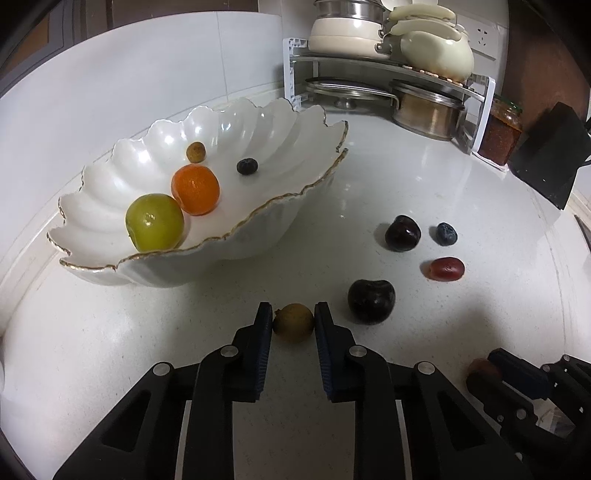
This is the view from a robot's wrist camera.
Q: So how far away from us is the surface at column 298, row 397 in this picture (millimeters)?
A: 104
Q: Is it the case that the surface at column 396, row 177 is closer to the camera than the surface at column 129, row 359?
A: No.
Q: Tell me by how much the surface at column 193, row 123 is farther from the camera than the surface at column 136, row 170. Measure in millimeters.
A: 35
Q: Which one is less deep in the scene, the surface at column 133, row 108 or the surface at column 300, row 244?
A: surface at column 300, row 244
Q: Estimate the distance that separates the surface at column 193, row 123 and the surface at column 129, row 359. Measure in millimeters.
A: 290
